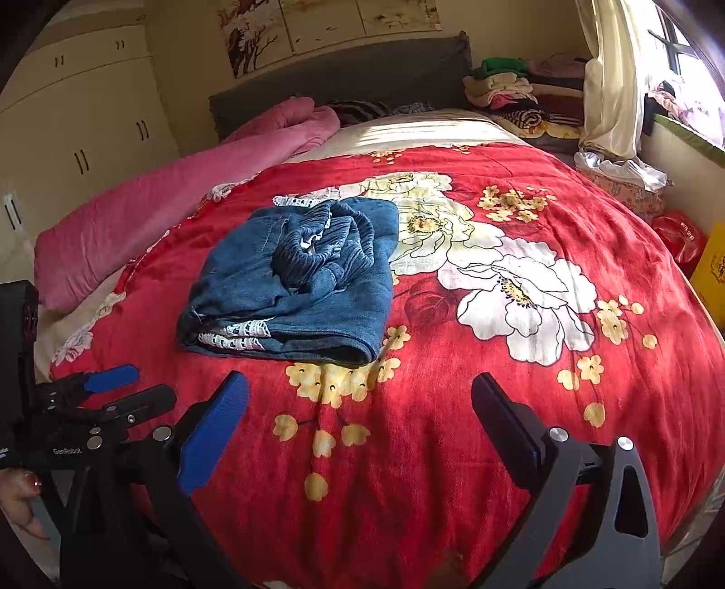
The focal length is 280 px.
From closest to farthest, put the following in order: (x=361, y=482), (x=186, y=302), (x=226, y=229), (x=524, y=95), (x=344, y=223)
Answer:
(x=361, y=482) < (x=344, y=223) < (x=186, y=302) < (x=226, y=229) < (x=524, y=95)

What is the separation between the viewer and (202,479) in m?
0.062

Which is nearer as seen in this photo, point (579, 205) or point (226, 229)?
point (579, 205)

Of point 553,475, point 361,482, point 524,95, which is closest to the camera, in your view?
point 553,475

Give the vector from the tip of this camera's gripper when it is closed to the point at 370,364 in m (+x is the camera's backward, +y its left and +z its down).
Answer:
(-0.055, -0.006, 0.008)

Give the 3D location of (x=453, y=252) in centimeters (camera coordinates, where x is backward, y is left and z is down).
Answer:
(-25.3, -9.0, -4.4)

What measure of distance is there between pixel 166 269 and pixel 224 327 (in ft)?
0.991

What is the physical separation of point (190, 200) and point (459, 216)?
0.696 m

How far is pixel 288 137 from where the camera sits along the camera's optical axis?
0.885 m

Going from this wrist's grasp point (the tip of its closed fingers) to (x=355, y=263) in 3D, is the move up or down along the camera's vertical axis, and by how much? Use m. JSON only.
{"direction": "up", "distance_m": 0.064}

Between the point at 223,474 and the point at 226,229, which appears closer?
the point at 223,474

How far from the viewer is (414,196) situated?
0.373m

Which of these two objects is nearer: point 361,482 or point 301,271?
point 361,482

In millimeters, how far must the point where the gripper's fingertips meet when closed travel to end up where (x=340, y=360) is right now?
61

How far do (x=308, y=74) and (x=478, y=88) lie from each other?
1.258m

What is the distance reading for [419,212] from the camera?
0.335 m

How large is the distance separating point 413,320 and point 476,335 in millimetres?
48

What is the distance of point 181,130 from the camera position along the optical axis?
6.797 ft

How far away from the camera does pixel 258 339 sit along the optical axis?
0.202 metres

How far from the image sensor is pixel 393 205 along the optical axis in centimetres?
31.4

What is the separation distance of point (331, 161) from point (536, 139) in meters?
1.244

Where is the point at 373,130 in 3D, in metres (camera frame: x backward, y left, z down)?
(-1.065, -0.059, -0.738)

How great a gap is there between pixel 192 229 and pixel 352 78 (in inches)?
74.11

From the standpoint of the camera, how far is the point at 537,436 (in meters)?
0.063

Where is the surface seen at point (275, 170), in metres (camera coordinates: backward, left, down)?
(-0.642, 0.217, -0.331)

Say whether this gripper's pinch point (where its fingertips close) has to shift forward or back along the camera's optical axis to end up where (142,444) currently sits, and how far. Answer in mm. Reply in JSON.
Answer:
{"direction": "back", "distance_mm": 74}

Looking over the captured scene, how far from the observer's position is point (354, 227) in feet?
0.810
